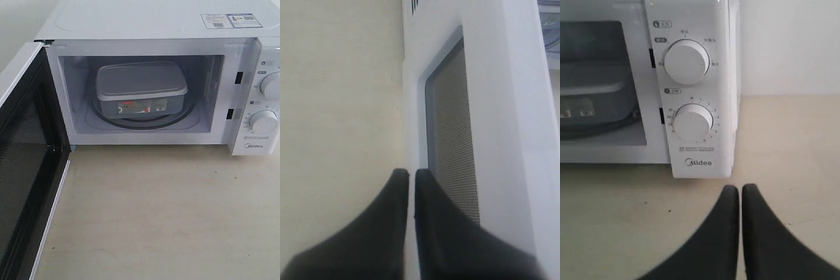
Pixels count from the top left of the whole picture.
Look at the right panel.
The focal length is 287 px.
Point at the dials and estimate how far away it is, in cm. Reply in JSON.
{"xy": [687, 61], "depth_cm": 30.2}
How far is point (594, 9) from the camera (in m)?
0.294
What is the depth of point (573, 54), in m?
0.547
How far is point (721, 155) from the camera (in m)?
0.387
